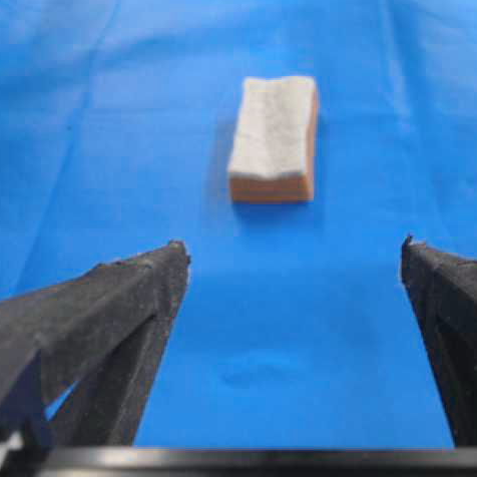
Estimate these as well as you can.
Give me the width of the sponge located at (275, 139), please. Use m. 0.061 m
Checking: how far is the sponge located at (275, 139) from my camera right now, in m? 0.456 m
